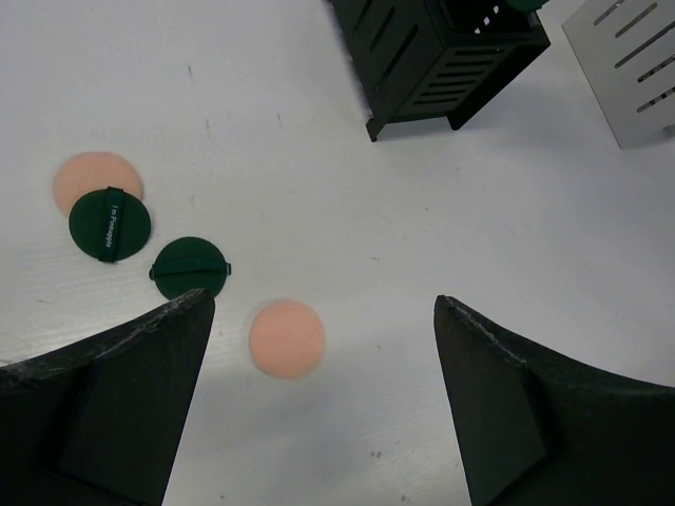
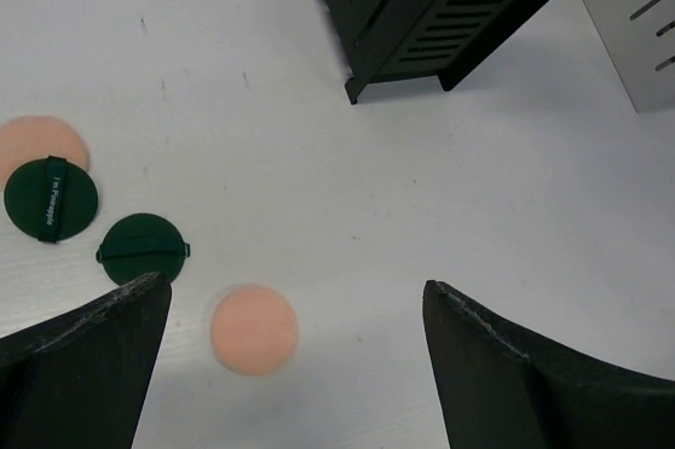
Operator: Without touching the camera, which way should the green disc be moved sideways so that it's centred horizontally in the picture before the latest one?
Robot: right
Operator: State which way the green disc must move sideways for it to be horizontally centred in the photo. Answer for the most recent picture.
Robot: right
